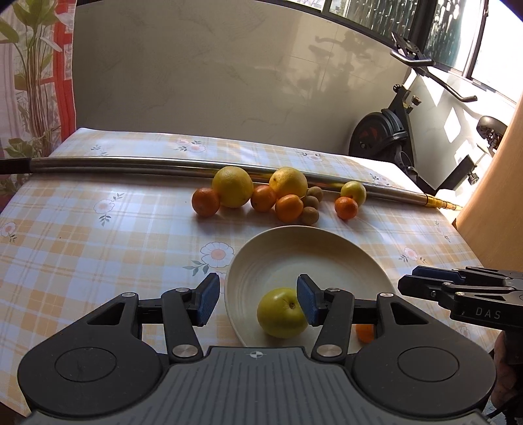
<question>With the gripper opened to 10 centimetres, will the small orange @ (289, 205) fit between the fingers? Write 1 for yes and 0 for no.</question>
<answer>1</answer>
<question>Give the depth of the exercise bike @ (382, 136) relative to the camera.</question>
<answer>118.1 centimetres, roughly.</answer>
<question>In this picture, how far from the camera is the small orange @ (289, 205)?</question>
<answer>Looks like 33.3 centimetres.</answer>
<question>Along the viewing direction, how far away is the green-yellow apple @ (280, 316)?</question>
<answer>It's roughly 18.7 centimetres from the lens.</answer>
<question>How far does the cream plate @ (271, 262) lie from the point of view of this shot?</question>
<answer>28.1 centimetres or so.</answer>
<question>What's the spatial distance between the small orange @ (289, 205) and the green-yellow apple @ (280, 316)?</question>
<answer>Just about 17.8 centimetres.</answer>
